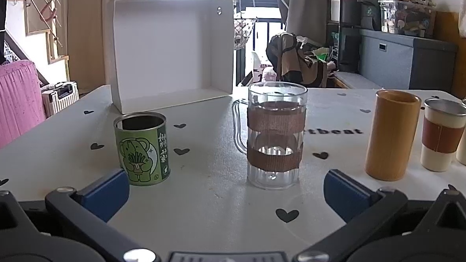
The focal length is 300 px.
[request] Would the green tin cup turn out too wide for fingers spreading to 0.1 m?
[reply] No
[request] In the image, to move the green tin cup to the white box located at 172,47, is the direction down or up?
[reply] Up
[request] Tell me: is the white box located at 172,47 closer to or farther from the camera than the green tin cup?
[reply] Farther
